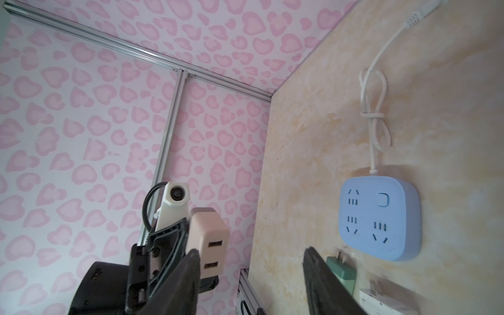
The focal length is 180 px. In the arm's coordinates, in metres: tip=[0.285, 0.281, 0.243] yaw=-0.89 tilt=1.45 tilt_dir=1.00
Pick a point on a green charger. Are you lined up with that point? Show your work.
Green charger: at (342, 269)
Spot straight below the gripper: (491, 286)
Gap right in the picture: about -0.138 m
Gap up in the picture: about 0.042 m
Picture right, in the arm's axes = (cos(yaw), sin(yaw)) = (cos(-0.89), sin(-0.89)) = (0.629, -0.777)
Picture up, in the arm's axes = (-sin(yaw), cos(yaw)) = (0.777, 0.629)
Move = gap right * picture right + gap up * picture up = -0.138 * (0.629, -0.777) + 0.042 * (0.777, 0.629) = (-0.054, 0.134) m
New position = tip + move = (0.285, 0.281) + (-0.054, 0.134) = (0.231, 0.415) m
Distance to move = sqrt((-0.054)^2 + 0.134^2) = 0.144 m
Lined up (within 0.02 m)? 0.144 >= 0.02, so no
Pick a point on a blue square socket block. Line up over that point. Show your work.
Blue square socket block: at (380, 217)
Spot straight below the gripper: (491, 286)
Gap right in the picture: about -0.041 m
Gap up in the picture: about 0.075 m
Picture right, in the arm's axes = (cos(yaw), sin(yaw)) = (cos(-0.89), sin(-0.89)) = (0.629, -0.777)
Picture up, in the arm's axes = (-sin(yaw), cos(yaw)) = (0.777, 0.629)
Move = gap right * picture right + gap up * picture up = -0.041 * (0.629, -0.777) + 0.075 * (0.777, 0.629) = (0.032, 0.079) m
New position = tip + move = (0.285, 0.281) + (0.032, 0.079) = (0.317, 0.360) m
Distance to move = sqrt(0.032^2 + 0.079^2) = 0.085 m
Lined up before moving (within 0.02 m)? 0.085 >= 0.02, so no
